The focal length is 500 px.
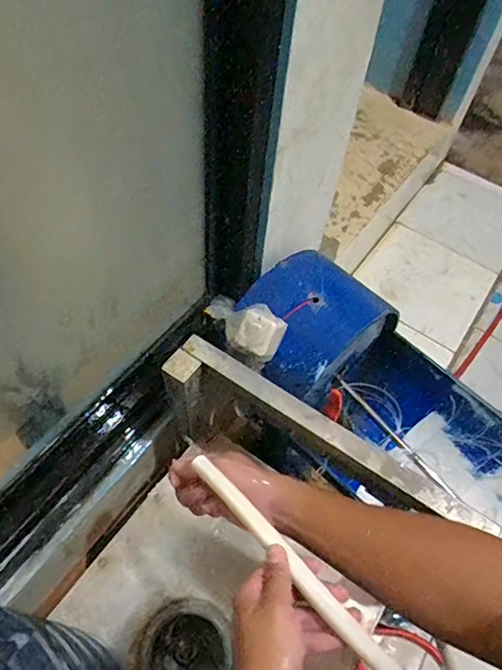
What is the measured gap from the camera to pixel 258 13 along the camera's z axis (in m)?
0.522

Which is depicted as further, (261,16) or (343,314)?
(343,314)

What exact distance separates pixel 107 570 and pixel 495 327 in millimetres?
1615

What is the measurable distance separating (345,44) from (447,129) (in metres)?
1.261

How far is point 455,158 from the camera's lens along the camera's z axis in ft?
7.124

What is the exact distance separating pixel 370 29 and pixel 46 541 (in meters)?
0.884

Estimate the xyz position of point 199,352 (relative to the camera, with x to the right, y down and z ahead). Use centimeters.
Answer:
(-7.0, 2.3, 67.1)

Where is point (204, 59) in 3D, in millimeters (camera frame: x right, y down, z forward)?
(-53, -312, 559)

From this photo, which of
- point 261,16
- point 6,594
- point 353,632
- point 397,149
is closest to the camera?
point 353,632

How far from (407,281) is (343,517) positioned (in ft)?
4.091

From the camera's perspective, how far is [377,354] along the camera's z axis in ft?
3.033

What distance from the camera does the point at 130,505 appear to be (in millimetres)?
854

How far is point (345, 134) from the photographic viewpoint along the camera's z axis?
83.8 centimetres

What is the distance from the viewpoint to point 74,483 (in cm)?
78.1

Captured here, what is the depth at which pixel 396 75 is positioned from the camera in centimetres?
153.4

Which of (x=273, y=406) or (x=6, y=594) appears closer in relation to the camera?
(x=273, y=406)

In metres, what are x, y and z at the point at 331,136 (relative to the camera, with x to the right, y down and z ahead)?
(0.128, -0.316, 0.790)

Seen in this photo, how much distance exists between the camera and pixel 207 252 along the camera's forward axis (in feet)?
2.555

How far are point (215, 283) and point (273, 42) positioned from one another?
0.375m

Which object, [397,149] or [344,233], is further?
[397,149]

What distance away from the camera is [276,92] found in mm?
591

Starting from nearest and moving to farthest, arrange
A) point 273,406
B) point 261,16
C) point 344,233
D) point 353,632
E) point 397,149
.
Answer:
1. point 353,632
2. point 261,16
3. point 273,406
4. point 344,233
5. point 397,149

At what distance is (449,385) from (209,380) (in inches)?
18.19
